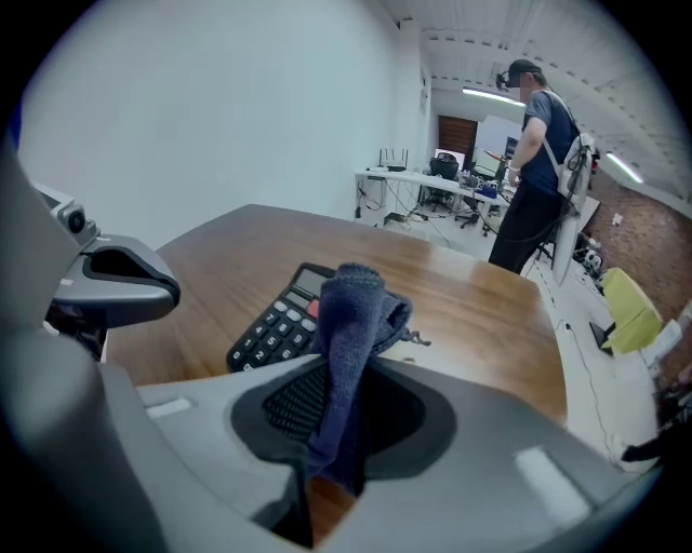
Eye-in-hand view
between the cloth at (x=349, y=314) and the spot at pixel (x=447, y=156) which is further from camera
[A] the cloth at (x=349, y=314)
[B] the spot at pixel (x=447, y=156)
[B] the spot at pixel (x=447, y=156)
How much is the distance from the cloth at (x=349, y=314) to the calculator at (x=280, y=319)?
[A] 5 centimetres
[B] 21 centimetres
[C] 10 centimetres
[C] 10 centimetres
Tell me the distance between the camera and the calculator at (x=280, y=319).
[A] 16 centimetres
[B] 72 centimetres
[C] 7 centimetres
[D] 34 centimetres
[A] 16 centimetres
distance from camera to the spot at pixel (x=254, y=164)?
[A] 58 centimetres
[B] 217 centimetres
[C] 113 centimetres
[A] 58 centimetres
